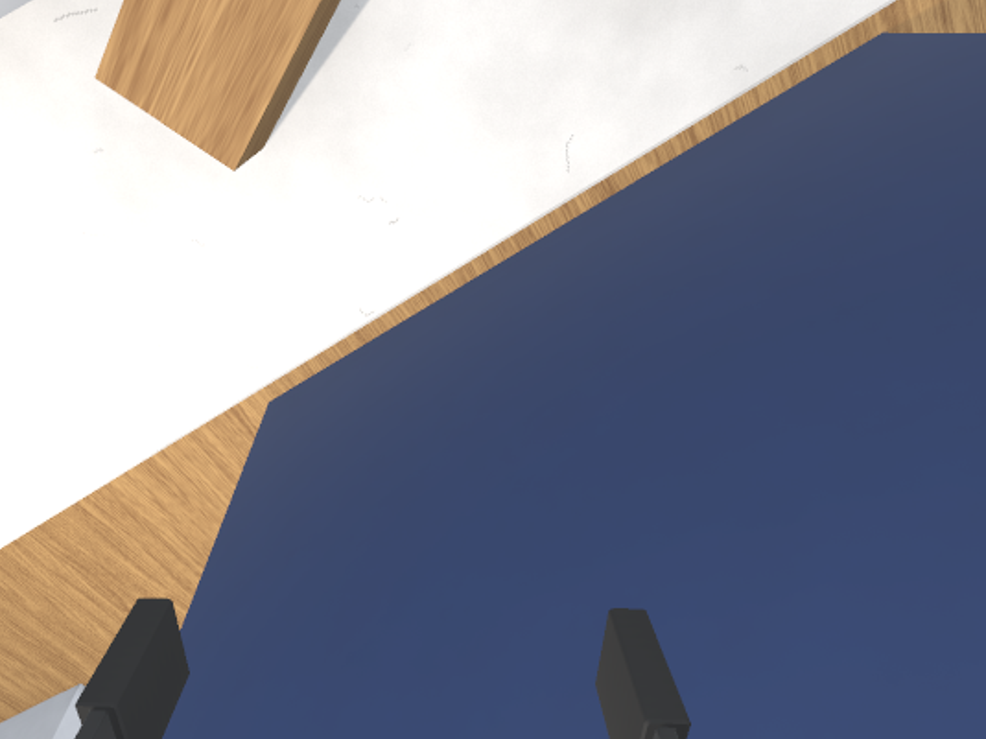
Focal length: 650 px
> Sideways and up-down adjustment to point the claw at the block (cm)? Positive means left and down.
[+6.6, -11.8]
> Sideways and up-down adjustment to point the claw at the spot at (x=310, y=738) (cm)? Use signs: + is left and down.
[+7.8, +32.2]
> Sideways and up-down adjustment to point the claw at the spot at (x=358, y=304) (cm)? Use signs: + is left and down.
[+2.9, -1.8]
> Sideways and up-down adjustment to point the claw at the spot at (x=82, y=257) (cm)? Count left and down as positive.
[+15.9, -4.1]
> Tell me the distance from the viewpoint to the block. I need it in cm.
21.8
> What distance along the pointing axis separates the jaws from the spot at (x=310, y=738) (cm)?
21.5
